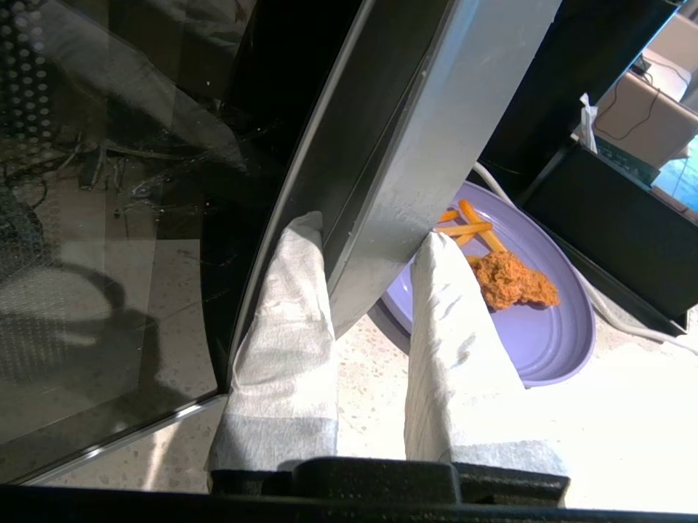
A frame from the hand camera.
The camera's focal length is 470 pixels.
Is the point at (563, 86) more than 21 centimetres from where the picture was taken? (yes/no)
Yes
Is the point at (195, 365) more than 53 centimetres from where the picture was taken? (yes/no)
No
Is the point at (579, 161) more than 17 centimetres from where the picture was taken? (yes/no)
Yes
